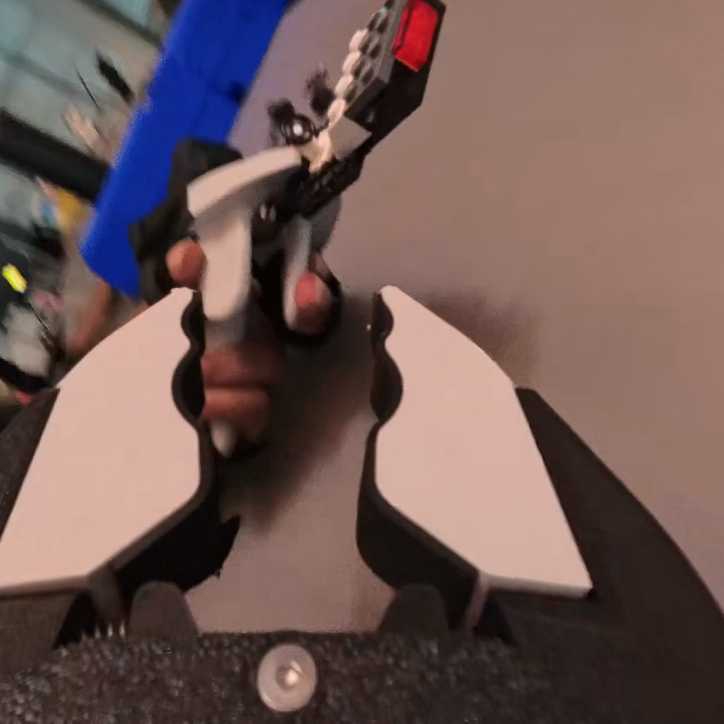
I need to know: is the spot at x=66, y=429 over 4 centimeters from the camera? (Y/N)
Y
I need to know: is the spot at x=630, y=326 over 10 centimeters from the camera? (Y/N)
Y
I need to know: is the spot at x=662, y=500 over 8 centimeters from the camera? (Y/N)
Y
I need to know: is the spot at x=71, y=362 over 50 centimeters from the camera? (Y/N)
Y
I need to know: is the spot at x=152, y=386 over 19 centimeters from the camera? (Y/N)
N
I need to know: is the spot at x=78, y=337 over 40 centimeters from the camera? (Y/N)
Y
